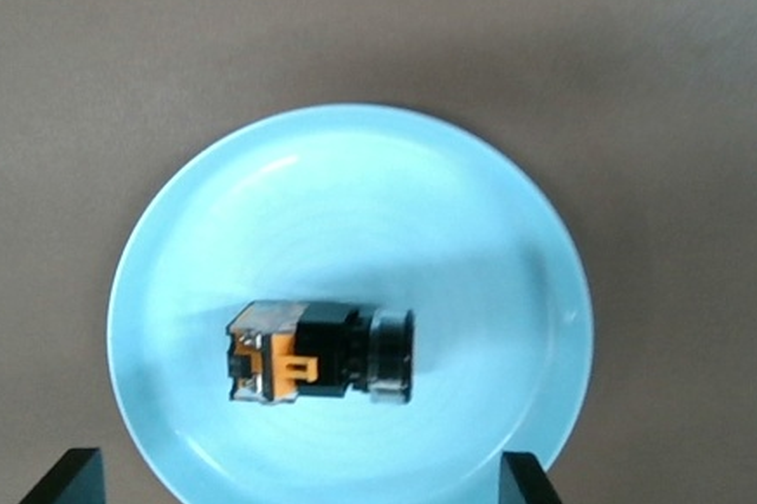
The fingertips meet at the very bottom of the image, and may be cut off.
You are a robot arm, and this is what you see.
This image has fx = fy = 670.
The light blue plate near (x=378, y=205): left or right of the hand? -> Right.
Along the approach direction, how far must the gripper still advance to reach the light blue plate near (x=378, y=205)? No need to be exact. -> 10 centimeters.
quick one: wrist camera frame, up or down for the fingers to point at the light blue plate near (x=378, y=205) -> Up.
